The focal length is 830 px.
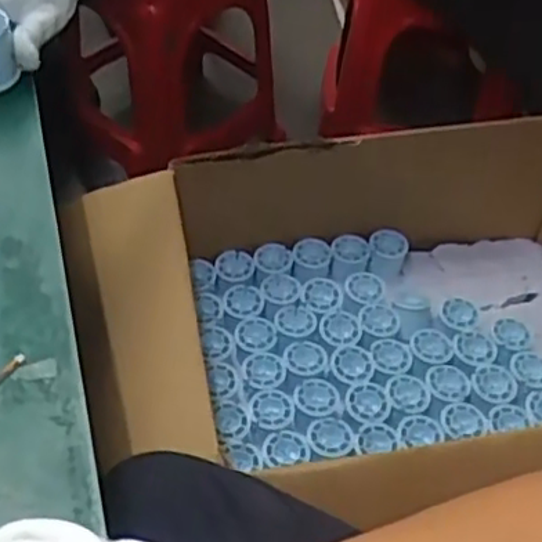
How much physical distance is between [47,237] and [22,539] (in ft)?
0.84

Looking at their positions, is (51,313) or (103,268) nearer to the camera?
(51,313)

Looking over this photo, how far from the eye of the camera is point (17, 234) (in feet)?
1.86

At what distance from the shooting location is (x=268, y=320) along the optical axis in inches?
44.69

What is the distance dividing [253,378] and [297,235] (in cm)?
24.4

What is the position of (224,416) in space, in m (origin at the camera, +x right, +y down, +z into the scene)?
(-0.058, 0.182, 1.035)

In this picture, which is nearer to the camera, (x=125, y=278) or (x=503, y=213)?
(x=125, y=278)

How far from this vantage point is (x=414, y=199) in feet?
3.98

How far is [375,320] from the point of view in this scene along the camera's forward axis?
3.765 ft

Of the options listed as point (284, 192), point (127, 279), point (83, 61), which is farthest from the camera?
point (83, 61)

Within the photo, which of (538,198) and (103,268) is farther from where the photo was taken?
(538,198)

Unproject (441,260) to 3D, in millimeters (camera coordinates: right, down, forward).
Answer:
(259, -16, 1277)

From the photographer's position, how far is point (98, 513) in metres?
0.44

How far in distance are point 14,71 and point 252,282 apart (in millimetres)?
582

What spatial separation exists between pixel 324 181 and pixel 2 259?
64.8cm

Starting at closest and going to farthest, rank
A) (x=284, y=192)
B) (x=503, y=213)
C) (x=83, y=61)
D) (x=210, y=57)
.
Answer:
(x=284, y=192), (x=503, y=213), (x=83, y=61), (x=210, y=57)

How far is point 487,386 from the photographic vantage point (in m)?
1.08

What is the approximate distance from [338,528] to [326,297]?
585mm

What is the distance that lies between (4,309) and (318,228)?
73.4 centimetres

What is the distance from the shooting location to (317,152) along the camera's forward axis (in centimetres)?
108.3

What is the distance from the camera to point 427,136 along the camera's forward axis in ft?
3.63

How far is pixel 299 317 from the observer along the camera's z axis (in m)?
1.13

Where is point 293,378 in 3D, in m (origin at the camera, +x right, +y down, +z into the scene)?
(0.029, 0.138, 1.073)
